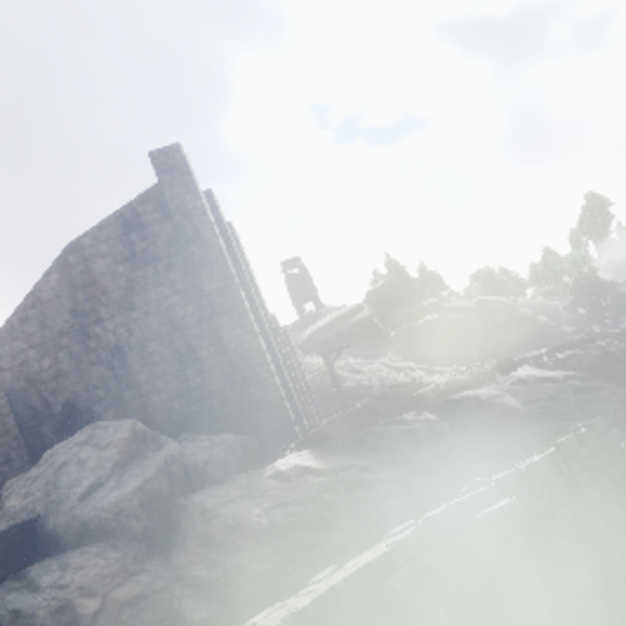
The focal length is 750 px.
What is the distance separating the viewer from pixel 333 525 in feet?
72.5

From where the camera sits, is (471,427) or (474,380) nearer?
(471,427)

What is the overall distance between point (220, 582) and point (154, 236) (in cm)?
1529

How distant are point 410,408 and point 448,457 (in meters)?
3.32

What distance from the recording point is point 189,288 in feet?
103

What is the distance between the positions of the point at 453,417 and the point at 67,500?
1327 centimetres

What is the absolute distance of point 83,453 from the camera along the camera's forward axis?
83.4ft

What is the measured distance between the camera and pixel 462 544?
1165cm

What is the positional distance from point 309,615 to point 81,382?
2371cm

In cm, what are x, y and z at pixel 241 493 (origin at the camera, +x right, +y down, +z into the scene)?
(-201, 546, 2265)

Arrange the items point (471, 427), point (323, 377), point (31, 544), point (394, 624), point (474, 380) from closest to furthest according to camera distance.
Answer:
point (394, 624) → point (31, 544) → point (471, 427) → point (474, 380) → point (323, 377)

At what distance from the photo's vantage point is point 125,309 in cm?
3136

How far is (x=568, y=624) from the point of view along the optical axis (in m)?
13.0

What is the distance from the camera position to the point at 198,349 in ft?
101

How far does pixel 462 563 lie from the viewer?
11466mm

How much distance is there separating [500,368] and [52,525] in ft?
58.9

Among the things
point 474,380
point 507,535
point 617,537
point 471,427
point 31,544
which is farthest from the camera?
point 474,380

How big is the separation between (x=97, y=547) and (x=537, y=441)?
14.6m

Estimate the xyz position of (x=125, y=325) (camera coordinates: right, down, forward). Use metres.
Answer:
(-6.94, 0.77, 31.25)

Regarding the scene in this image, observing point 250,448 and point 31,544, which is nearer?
point 31,544

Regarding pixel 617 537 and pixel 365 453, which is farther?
pixel 365 453

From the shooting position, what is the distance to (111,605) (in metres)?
20.2

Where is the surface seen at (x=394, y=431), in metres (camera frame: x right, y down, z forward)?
(2.85, 4.18, 25.46)
